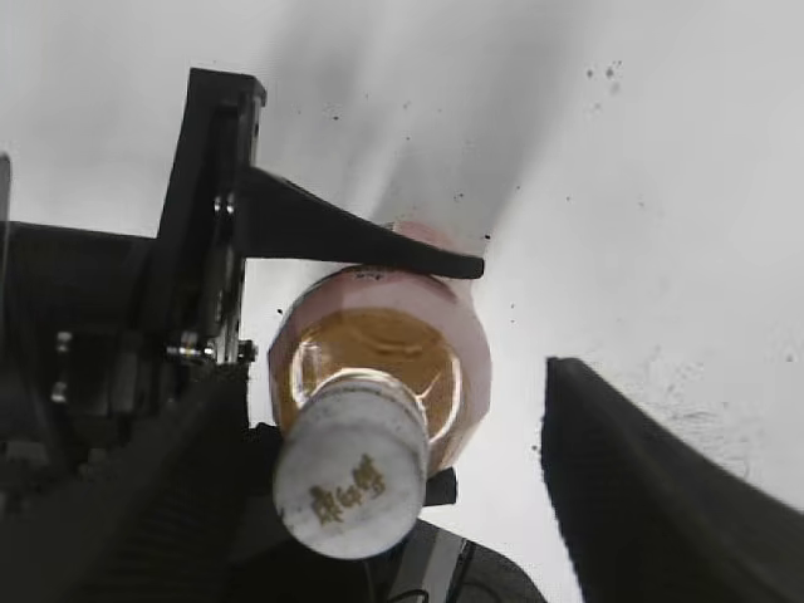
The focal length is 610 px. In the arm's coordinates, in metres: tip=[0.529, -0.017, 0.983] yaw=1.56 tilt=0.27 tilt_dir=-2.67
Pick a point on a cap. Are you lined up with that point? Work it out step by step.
Cap: at (353, 470)
Where the gripper would land: (402, 397)
Error right in the picture ~ -0.008 m
Error up in the picture ~ -0.011 m
Picture right, in the arm's axes = (cos(yaw), sin(yaw)) = (cos(1.56), sin(1.56)) = (0.011, 1.000)
Picture up, in the arm's axes = (-sin(yaw), cos(yaw)) = (-1.000, 0.011)
Move = error right * picture right + error up * picture up = -0.008 * (0.011, 1.000) + (-0.011) * (-1.000, 0.011) = (0.011, -0.008) m
Goal = tip + move = (0.529, -0.017) + (0.011, -0.008) = (0.540, -0.025) m
Distance to move = sqrt(0.011**2 + (-0.008)**2) = 0.014 m
Lined up (within 0.02 m)? 0.014 < 0.02, so yes
